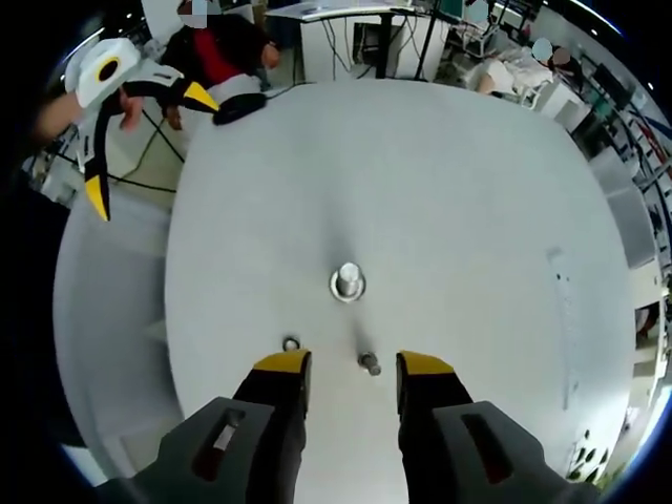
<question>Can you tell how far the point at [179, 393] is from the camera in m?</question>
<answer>0.181</answer>
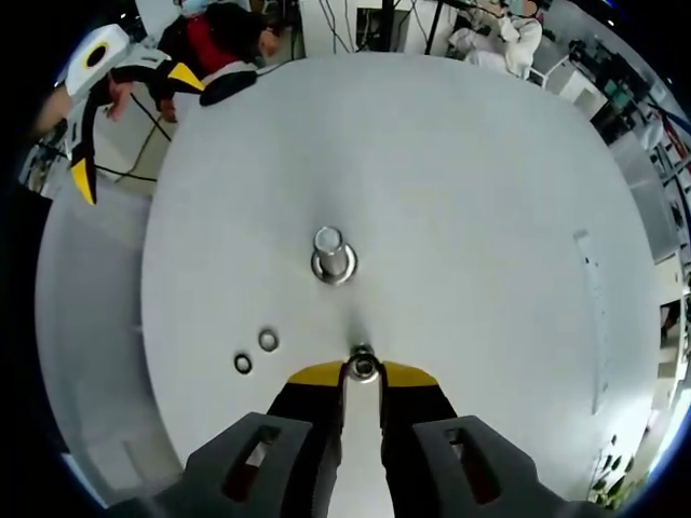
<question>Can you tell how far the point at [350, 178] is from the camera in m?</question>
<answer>0.216</answer>
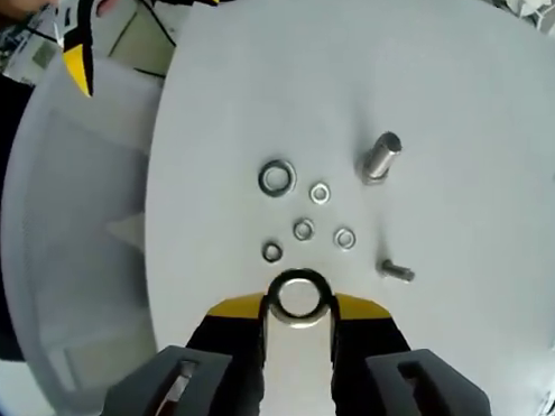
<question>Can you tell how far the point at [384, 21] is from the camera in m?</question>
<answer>0.237</answer>
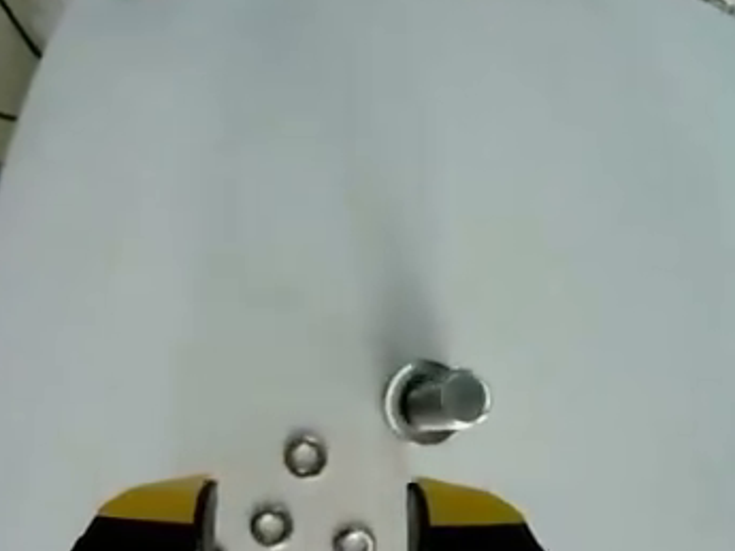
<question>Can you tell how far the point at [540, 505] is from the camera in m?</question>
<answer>0.185</answer>
